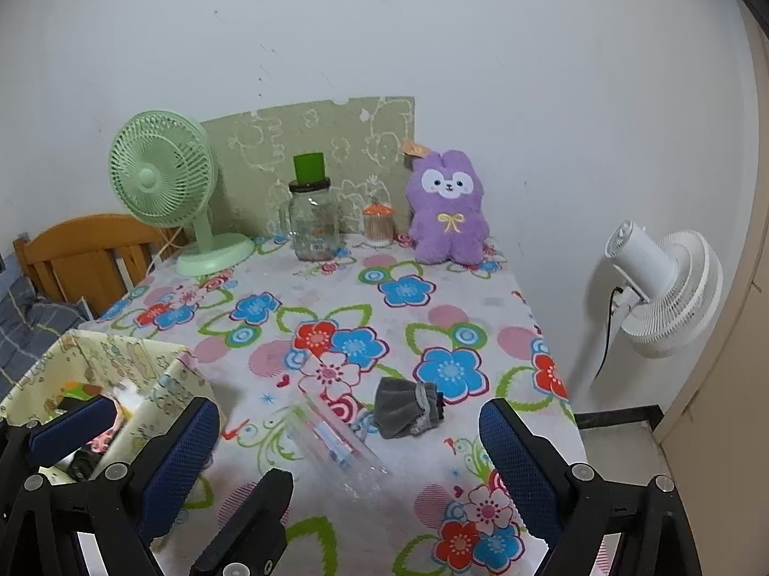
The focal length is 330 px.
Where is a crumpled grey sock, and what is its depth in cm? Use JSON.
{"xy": [405, 407], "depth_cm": 26.5}
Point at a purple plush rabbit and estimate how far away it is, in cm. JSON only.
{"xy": [449, 213], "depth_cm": 51.7}
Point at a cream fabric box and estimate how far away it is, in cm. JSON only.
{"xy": [129, 360], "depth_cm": 27.2}
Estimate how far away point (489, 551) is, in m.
0.18
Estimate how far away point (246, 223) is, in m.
0.73
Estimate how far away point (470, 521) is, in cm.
20.0
